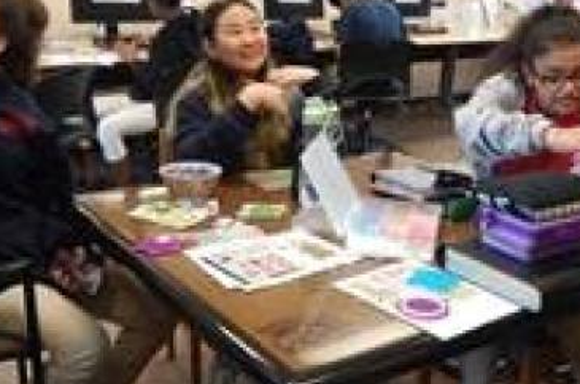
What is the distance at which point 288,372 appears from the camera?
1103mm

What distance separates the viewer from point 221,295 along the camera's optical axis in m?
1.33

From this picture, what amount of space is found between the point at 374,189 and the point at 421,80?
5148mm

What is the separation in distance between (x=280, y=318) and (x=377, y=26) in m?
3.70

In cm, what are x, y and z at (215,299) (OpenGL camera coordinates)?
(-11, -16, -132)

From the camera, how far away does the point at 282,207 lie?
70.4 inches

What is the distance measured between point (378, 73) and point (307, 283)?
364 centimetres

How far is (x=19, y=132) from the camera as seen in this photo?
1894 millimetres

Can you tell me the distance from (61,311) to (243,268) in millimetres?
543

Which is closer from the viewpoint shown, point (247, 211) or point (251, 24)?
point (247, 211)

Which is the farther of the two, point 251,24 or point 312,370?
point 251,24

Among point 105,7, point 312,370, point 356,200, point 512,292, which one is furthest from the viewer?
point 105,7

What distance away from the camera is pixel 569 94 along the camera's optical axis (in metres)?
1.93

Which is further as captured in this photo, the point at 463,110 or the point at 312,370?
the point at 463,110

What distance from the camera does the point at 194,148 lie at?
6.68 feet

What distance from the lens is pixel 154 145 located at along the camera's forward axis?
12.2 feet

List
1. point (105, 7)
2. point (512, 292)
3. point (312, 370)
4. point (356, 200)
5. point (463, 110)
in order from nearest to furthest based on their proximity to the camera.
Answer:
point (312, 370), point (512, 292), point (356, 200), point (463, 110), point (105, 7)

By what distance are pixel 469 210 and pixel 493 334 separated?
0.50 m

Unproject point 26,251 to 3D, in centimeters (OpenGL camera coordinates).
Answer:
(-54, -12, -183)

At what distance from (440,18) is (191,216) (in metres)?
5.25

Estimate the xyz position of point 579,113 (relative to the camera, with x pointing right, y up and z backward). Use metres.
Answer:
(0.65, 0.18, -1.97)

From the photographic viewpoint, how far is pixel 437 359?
118 cm

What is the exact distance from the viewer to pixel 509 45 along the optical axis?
2012 millimetres
